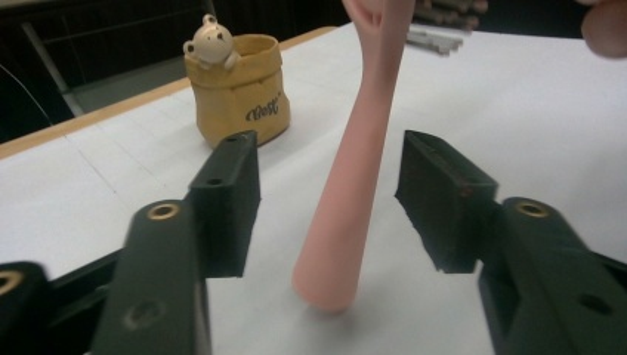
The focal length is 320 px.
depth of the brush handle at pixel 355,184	0.125 meters
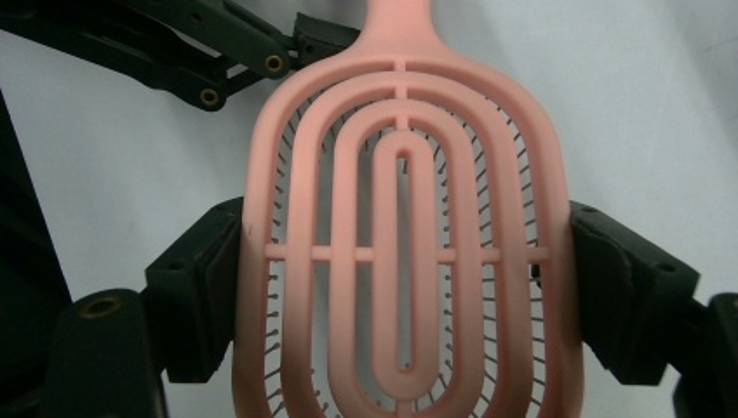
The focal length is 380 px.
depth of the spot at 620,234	0.072 meters
